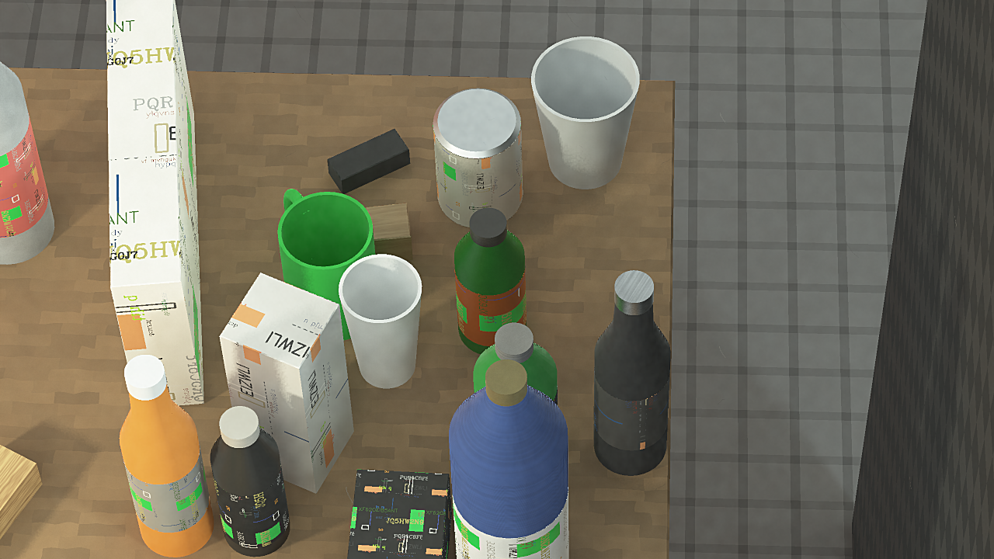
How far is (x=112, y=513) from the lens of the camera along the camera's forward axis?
2.53 metres

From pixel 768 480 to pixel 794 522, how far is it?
0.197 feet

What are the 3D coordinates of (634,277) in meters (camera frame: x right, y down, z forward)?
(0.105, -0.001, 2.366)

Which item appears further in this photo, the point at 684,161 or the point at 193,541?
the point at 684,161

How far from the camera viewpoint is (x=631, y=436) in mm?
2485

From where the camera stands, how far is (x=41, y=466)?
2553mm

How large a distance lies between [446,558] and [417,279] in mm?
227

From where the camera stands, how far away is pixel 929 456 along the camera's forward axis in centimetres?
256.5

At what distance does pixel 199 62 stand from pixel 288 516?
4.595 feet

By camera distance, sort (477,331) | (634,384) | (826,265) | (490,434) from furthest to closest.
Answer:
(826,265)
(477,331)
(634,384)
(490,434)

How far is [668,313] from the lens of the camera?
8.611 ft

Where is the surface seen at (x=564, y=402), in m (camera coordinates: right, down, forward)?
(0.056, 0.102, 2.577)

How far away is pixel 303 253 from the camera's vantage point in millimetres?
2623

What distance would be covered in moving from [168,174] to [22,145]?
0.15m

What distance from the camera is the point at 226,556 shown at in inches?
98.48

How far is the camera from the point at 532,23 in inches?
150.84

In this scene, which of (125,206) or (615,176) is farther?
(615,176)
